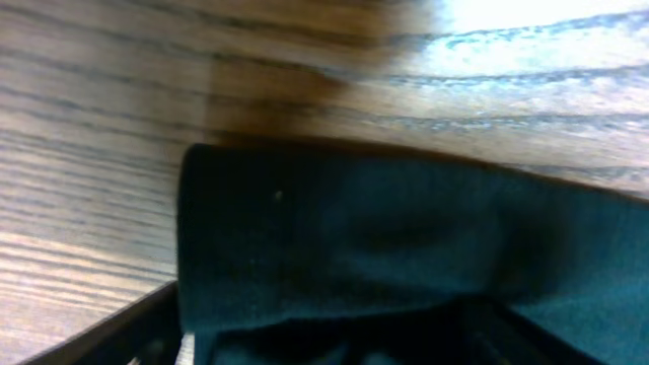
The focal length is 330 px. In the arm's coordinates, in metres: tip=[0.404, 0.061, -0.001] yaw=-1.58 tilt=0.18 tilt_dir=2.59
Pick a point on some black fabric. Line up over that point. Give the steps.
Black fabric: pixel (326, 237)
Where the gripper would land: (322, 299)
Gap right in the image ≈ 0.002 m
Gap up in the image ≈ 0.028 m
Image right, in the arm's axes = (cos(yaw), sin(yaw)) = (cos(-1.58), sin(-1.58)) = (-0.009, -1.000)
Image up, in the arm's axes = (-sin(yaw), cos(yaw)) = (1.000, -0.009)
Move = gap right × image right + gap up × image up = 0.002 × (-0.009, -1.000) + 0.028 × (1.000, -0.009) = (0.028, -0.002) m
Target = tip + move = (0.404, 0.061) + (0.028, -0.002) = (0.432, 0.059) m
Distance to move = √(0.028² + (-0.002)²) = 0.028 m
Lined up already (within 0.02 m)? 0.028 ≥ 0.02, so no
